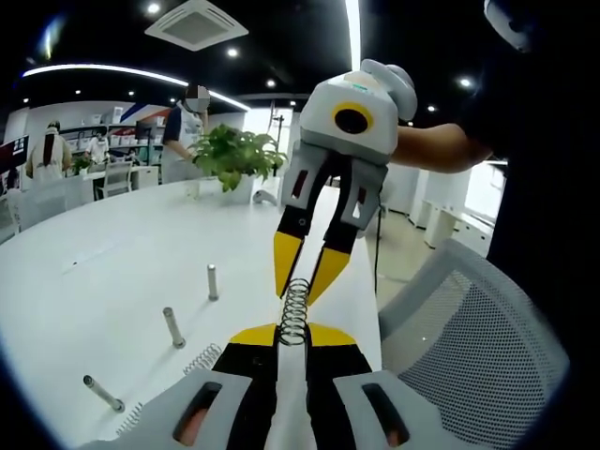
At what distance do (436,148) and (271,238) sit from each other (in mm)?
421

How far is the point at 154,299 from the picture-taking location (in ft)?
0.747

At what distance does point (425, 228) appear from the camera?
4292 millimetres

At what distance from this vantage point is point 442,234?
312.0 cm

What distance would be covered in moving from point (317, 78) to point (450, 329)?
4658 millimetres

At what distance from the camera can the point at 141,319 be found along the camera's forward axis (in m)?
0.185

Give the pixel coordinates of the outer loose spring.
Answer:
(129, 416)

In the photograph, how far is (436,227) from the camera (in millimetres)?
3147

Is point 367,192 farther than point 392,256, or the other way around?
point 392,256

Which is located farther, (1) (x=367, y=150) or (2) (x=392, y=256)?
(2) (x=392, y=256)

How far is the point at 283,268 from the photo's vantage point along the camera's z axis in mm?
138

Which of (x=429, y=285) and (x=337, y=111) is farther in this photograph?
(x=429, y=285)

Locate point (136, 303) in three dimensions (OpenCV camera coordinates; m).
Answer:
(-0.237, 0.106, 0.206)

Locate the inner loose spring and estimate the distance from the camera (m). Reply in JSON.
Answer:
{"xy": [202, 357], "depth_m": 0.168}

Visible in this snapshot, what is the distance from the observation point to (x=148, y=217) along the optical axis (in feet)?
1.672

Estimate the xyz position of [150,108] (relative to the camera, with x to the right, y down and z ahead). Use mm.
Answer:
(-3629, -3049, 3162)

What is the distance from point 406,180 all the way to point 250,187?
5.170m

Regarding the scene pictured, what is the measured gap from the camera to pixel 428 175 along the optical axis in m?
3.957

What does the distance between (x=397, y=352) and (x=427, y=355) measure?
60 millimetres
